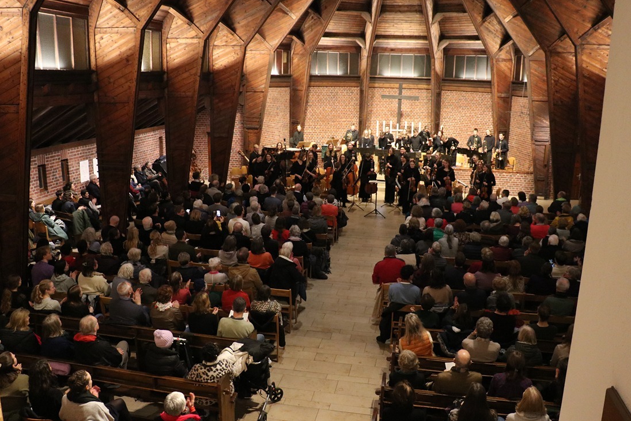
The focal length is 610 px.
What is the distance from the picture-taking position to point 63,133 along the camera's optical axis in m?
14.6

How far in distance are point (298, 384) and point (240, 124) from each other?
1451cm

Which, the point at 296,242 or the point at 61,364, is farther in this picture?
the point at 296,242

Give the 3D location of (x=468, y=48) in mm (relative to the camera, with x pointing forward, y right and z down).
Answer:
(24214, 6121, -6476)

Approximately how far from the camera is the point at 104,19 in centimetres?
1189

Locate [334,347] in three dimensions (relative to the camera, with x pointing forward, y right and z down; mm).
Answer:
(8637, 272, 1957)

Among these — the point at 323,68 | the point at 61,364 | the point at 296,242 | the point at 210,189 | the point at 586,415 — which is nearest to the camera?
the point at 586,415

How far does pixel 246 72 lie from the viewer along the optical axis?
65.1 ft

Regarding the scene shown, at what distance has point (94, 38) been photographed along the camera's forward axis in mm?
12001

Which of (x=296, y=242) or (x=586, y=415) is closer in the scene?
(x=586, y=415)

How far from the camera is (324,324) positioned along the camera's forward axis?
30.9ft

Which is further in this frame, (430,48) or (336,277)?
(430,48)

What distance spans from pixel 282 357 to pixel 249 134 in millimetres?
13369

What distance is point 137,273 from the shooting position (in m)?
8.63

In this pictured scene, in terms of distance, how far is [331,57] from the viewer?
84.6 feet

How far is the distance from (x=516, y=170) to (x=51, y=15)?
49.4 feet

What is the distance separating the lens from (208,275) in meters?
8.44

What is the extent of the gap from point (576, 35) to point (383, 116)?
45.8ft

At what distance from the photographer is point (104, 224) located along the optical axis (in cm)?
1250

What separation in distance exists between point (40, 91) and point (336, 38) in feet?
51.6

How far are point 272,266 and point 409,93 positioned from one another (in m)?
18.4

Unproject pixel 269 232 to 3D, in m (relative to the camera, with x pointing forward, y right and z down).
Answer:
(10.41, -0.78, 0.38)

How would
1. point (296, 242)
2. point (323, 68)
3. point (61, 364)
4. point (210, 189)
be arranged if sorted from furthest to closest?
1. point (323, 68)
2. point (210, 189)
3. point (296, 242)
4. point (61, 364)
